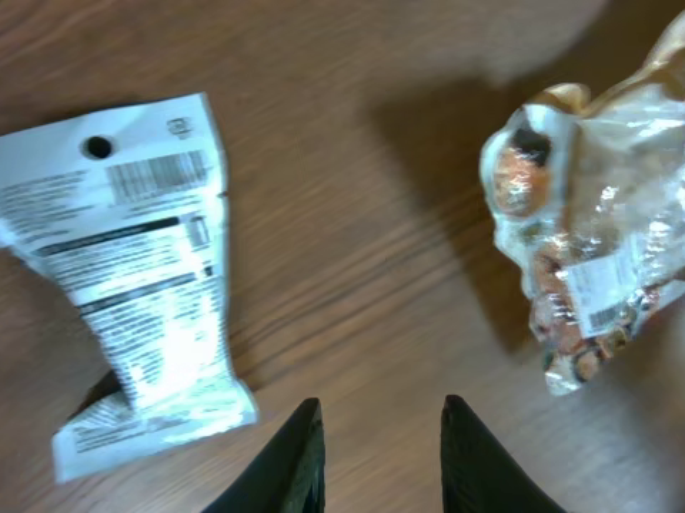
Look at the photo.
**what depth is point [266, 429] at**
About 0.232 m.

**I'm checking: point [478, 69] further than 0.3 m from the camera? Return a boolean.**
False

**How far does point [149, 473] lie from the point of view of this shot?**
Around 0.228 m.

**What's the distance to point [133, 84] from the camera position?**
Roughly 0.180 m from the viewpoint.

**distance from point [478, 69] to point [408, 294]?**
Straight line: 0.107 m.

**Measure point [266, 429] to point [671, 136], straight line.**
Around 0.233 m, point to point.

